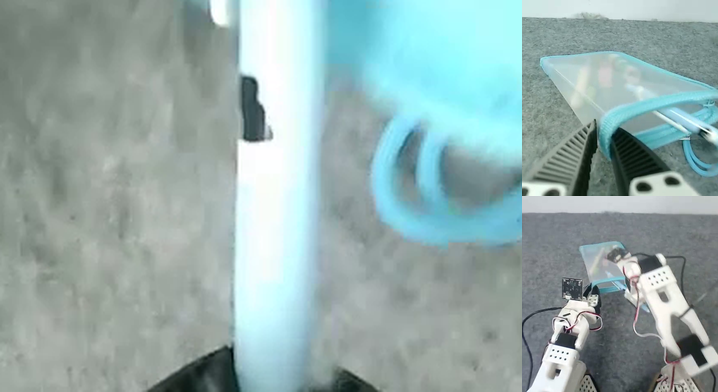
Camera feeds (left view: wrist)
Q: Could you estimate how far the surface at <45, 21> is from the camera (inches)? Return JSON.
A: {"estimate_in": 7.6}
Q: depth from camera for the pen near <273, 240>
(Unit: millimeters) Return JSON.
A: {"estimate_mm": 110}
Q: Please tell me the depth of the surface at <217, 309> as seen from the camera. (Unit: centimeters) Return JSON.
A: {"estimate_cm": 21.6}
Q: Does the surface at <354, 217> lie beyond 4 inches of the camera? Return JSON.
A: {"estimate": true}
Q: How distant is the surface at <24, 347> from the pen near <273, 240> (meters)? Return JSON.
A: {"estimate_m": 0.139}
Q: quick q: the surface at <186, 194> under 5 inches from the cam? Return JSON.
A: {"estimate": false}
